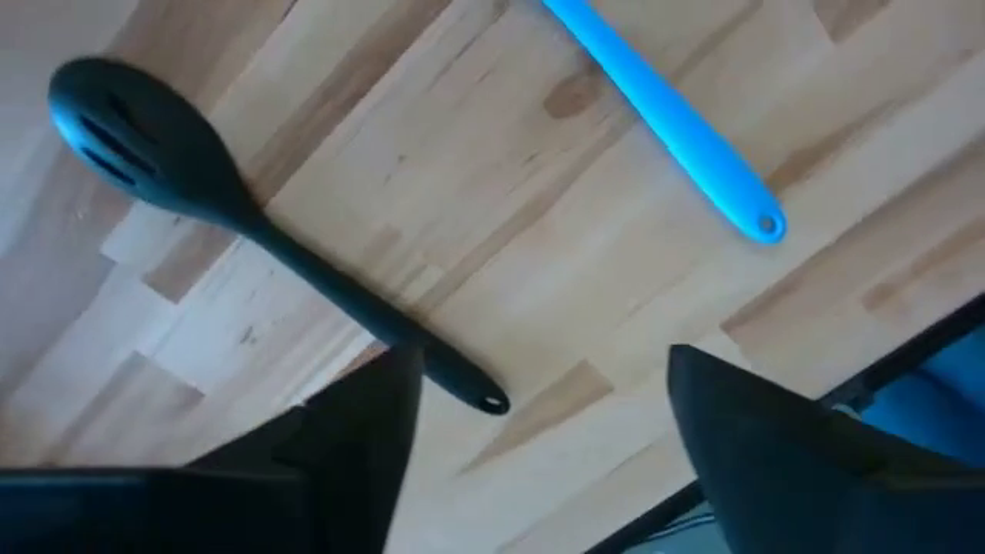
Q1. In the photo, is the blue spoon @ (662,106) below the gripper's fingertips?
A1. no

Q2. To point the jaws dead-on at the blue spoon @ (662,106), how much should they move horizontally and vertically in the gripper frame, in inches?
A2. right: 2.5 inches and up: 2.1 inches

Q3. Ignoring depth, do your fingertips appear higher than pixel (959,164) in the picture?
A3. no

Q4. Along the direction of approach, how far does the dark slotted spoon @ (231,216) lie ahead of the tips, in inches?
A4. 5.2 inches

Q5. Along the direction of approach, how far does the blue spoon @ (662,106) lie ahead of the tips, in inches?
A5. 5.5 inches

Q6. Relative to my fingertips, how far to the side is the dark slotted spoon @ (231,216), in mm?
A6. left: 135 millimeters

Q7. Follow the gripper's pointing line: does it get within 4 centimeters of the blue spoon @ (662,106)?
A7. no

